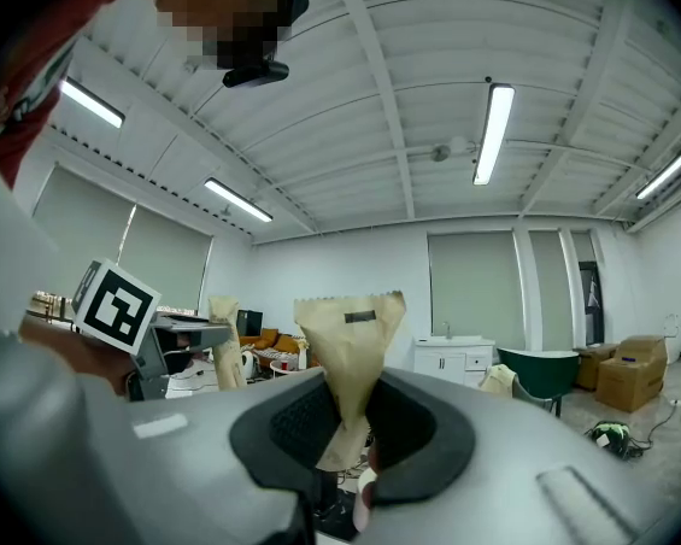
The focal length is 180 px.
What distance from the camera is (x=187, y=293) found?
121.47 inches

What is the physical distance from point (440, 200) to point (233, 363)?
310.4cm

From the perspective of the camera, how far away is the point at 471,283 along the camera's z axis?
7.981 ft

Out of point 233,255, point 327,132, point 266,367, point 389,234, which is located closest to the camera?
point 327,132

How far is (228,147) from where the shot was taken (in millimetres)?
1764

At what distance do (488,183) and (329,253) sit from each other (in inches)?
113.34

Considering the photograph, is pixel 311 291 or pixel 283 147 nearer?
pixel 283 147

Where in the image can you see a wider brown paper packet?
(350, 343)

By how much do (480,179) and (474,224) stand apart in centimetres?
127.0

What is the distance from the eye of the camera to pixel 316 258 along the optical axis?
11.754 feet

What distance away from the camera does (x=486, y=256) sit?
2.421 meters

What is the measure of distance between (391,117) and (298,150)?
3.636 ft

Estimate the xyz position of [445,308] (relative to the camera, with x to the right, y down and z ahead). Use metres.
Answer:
(1.613, 0.551, 2.514)

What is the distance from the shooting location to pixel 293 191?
8.638 ft

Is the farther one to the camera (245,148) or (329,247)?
(329,247)

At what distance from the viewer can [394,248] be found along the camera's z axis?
117.91 inches

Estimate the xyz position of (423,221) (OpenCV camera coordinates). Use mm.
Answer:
(1429, -898, 2900)

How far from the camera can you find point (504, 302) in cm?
216.1
